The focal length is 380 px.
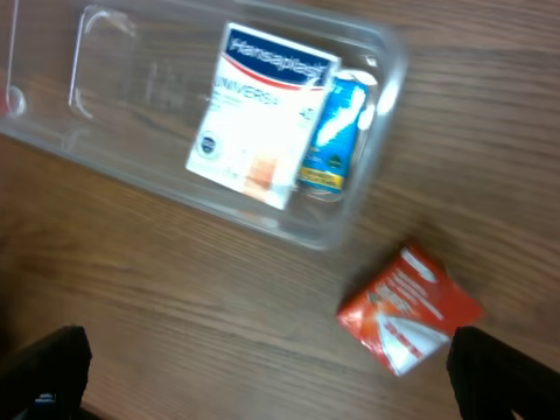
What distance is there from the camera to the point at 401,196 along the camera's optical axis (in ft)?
1.021

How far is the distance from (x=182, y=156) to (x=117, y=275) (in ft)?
0.505

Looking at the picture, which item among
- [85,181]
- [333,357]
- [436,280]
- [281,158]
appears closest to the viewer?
[281,158]

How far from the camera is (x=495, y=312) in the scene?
1.011 ft

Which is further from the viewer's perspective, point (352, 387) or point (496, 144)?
point (352, 387)

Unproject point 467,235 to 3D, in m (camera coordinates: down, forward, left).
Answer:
(0.020, 0.303, -0.147)

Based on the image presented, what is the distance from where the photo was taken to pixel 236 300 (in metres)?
0.367

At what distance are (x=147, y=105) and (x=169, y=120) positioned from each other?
0.028 m

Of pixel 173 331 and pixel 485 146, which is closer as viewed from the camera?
pixel 485 146

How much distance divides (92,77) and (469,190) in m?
0.359

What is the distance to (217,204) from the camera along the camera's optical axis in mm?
355

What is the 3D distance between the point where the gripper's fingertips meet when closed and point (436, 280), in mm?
226

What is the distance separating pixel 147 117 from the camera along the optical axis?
0.358m

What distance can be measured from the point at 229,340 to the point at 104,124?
251 mm

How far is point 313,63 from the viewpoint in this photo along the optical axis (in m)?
0.242

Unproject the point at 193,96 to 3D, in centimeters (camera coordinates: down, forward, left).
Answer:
(-10.4, 34.2, 8.0)

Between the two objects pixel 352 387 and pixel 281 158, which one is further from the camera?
pixel 352 387

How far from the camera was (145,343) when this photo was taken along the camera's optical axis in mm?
406

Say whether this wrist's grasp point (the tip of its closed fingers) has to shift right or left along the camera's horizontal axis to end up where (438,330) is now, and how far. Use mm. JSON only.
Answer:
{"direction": "right", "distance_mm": 123}

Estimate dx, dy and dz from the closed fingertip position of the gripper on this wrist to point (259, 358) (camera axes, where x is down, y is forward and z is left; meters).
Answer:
(0.112, 0.278, 0.016)

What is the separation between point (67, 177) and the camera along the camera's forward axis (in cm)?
39.6

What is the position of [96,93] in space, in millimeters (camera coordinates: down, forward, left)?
(-116, 368, 184)

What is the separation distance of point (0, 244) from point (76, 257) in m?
0.115

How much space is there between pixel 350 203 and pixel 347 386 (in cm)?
17.2

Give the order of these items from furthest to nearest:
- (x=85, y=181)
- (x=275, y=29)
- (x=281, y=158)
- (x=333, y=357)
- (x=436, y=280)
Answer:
(x=85, y=181) → (x=333, y=357) → (x=275, y=29) → (x=436, y=280) → (x=281, y=158)

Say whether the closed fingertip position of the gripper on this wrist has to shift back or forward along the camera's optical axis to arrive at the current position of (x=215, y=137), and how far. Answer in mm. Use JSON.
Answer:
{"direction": "forward", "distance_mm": 170}

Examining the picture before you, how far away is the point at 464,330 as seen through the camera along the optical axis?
0.303ft
